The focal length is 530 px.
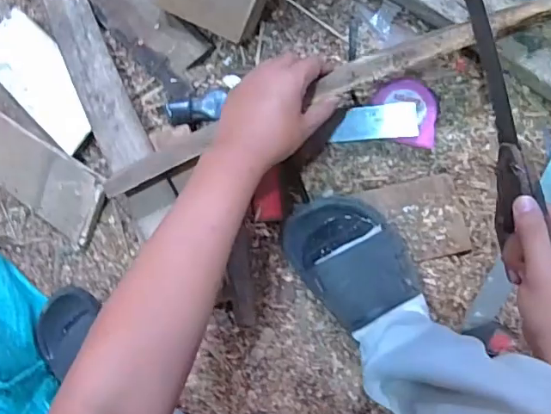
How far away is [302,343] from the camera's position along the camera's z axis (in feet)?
2.093

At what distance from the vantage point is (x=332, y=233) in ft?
1.923

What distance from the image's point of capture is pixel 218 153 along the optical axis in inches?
17.80

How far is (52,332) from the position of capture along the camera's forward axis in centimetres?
65.6

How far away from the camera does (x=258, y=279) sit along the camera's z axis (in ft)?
2.111

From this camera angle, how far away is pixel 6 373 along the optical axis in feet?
1.881

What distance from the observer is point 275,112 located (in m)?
0.469

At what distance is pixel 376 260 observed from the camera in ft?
1.897
